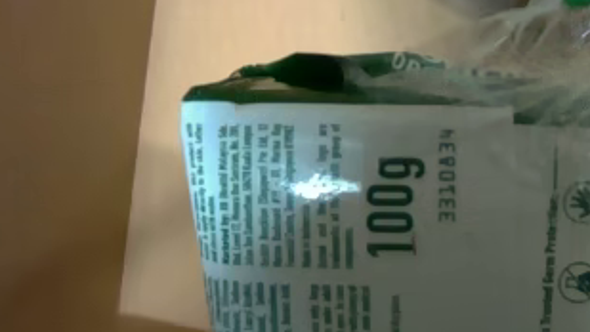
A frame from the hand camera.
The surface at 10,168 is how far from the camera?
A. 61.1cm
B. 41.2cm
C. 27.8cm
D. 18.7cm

D. 18.7cm

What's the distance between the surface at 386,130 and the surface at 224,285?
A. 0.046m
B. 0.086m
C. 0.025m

C. 0.025m

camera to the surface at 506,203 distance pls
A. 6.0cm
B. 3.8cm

A. 6.0cm

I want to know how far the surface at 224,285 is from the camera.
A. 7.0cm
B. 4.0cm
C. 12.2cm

A. 7.0cm

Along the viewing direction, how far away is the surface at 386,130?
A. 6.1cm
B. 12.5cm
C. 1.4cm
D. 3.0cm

A. 6.1cm

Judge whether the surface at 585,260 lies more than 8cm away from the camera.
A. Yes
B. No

B. No

